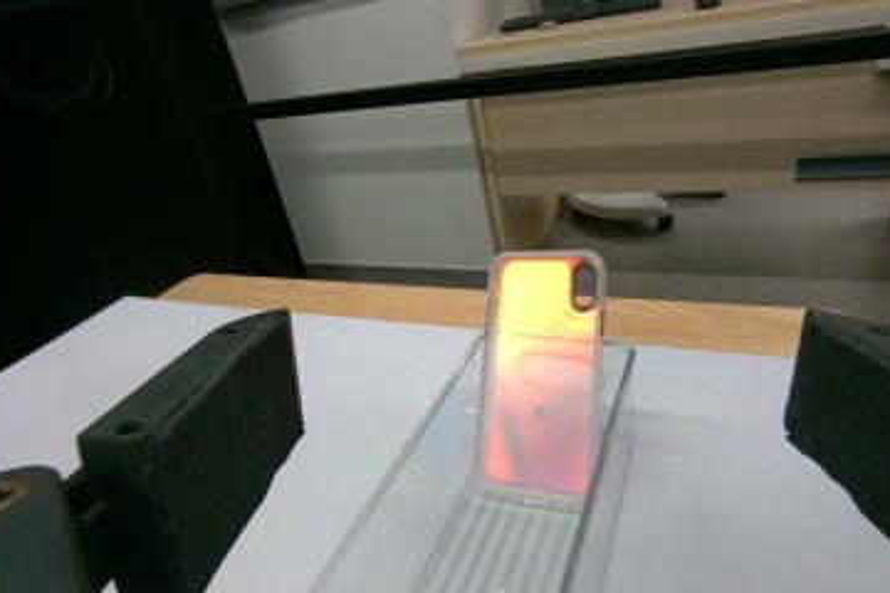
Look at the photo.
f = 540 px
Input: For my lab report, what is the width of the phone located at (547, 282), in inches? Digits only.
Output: 2.7
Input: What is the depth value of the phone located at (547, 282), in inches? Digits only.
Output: 13.1
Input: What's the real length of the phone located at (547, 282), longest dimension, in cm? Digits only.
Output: 14.9
